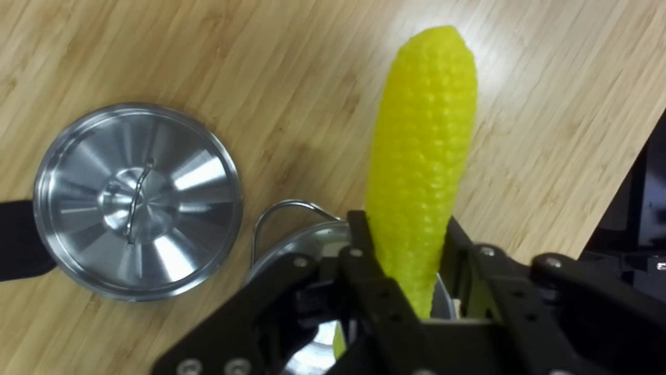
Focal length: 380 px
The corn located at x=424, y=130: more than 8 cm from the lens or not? yes
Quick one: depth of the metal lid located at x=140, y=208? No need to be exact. 24 cm from the camera.
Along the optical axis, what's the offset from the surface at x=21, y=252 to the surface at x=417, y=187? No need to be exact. Approximately -10 cm.
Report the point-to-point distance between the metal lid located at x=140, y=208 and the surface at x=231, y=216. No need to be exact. About 6 cm, straight-line.
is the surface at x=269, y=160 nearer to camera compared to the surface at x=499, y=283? no
